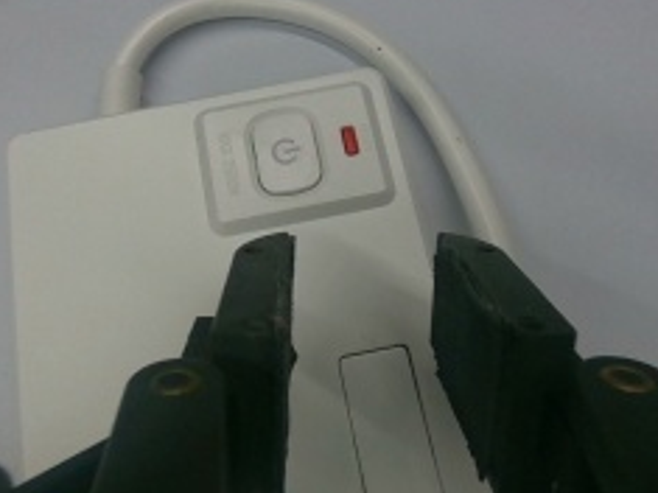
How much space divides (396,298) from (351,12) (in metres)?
0.09

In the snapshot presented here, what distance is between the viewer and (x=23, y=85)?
0.531 ft

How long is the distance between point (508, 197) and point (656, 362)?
0.05 metres

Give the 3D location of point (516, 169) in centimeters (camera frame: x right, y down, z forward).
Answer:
(4.7, -1.9, 15.3)

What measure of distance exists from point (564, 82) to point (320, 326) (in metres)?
0.10

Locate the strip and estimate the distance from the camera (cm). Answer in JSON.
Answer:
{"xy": [110, 264], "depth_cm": 12.3}

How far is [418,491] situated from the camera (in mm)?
109

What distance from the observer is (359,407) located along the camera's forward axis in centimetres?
11.4

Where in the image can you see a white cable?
(278, 15)

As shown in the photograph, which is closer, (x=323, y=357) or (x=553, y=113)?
(x=323, y=357)

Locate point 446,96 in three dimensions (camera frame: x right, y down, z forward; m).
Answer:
(0.030, -0.039, 0.159)

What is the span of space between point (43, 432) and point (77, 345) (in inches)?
0.68

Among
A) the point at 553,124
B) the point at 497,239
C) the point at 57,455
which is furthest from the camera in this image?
the point at 553,124

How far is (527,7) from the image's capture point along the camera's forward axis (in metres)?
0.17

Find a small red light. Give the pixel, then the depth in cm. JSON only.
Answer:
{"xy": [351, 141], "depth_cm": 12.7}

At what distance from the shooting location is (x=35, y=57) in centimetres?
16.4

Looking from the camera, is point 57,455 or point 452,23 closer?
point 57,455

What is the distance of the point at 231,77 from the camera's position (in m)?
0.16

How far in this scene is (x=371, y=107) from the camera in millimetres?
130

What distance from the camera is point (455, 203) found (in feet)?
0.49
